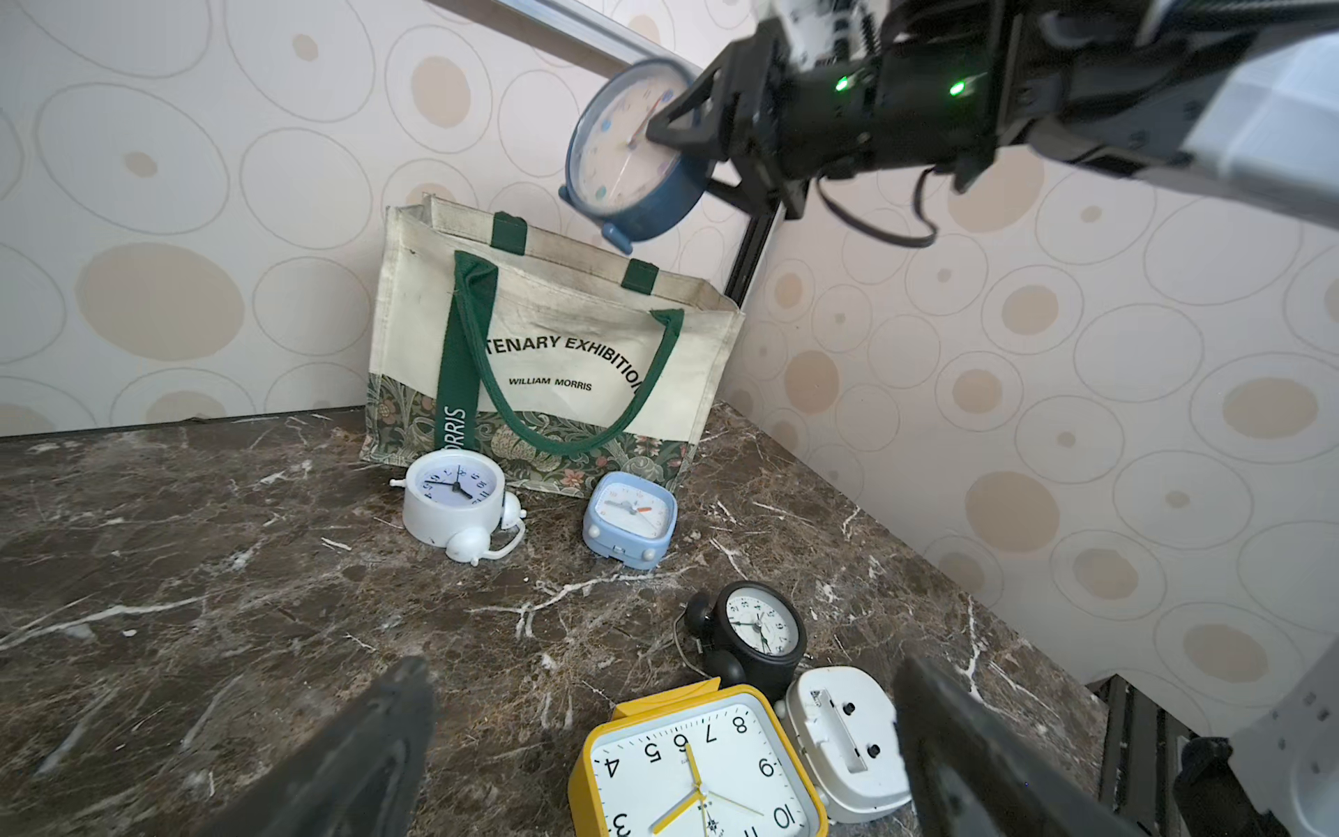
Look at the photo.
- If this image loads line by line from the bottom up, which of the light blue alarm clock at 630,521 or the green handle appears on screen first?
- the light blue alarm clock
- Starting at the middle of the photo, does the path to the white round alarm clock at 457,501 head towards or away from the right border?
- away from
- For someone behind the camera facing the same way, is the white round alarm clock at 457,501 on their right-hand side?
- no
